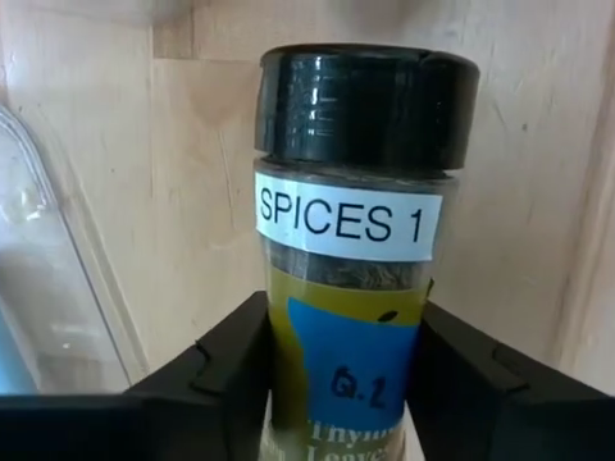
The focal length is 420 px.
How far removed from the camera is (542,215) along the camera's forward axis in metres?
0.111

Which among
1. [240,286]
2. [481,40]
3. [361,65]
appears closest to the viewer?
[361,65]

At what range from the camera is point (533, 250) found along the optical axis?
114 mm

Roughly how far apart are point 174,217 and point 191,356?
0.059 m

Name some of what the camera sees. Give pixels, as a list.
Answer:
- clear spice jar [351,256]

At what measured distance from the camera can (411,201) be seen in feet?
0.218

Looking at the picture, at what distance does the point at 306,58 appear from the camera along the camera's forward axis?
0.064 m

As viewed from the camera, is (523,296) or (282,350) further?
(523,296)

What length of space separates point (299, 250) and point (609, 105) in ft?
0.292

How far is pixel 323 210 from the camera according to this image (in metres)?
0.067

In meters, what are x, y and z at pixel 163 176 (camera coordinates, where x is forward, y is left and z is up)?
(0.115, 0.040, 0.015)

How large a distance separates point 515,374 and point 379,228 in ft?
0.100

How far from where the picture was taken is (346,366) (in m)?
0.075

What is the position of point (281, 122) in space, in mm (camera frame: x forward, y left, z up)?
(69, 4, 18)

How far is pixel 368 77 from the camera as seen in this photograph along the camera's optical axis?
2.44 inches

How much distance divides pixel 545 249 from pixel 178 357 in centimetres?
9.8

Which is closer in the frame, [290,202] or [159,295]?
[290,202]

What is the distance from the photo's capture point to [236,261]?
12.0 centimetres
